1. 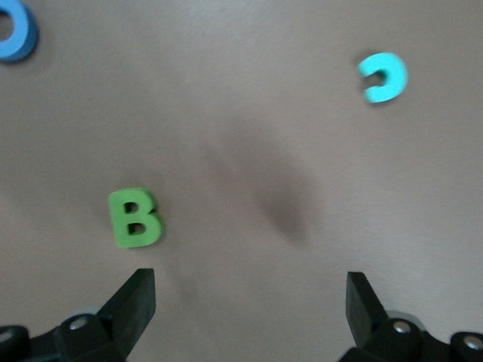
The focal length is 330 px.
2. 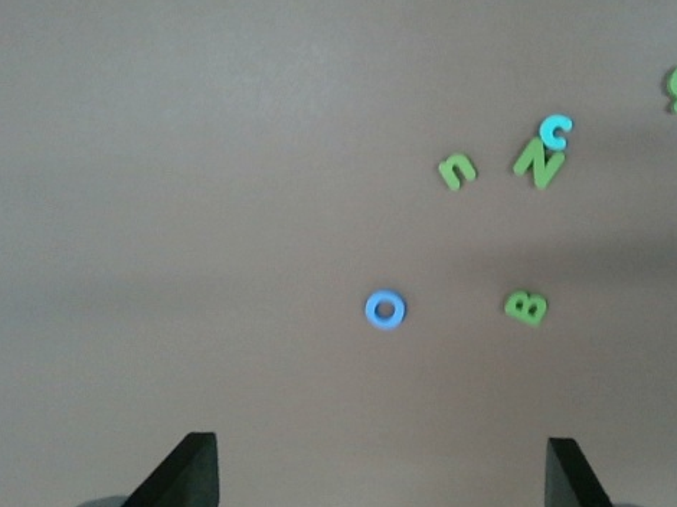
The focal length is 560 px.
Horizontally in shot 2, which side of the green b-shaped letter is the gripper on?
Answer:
left
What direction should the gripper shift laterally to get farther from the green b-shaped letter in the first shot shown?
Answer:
right
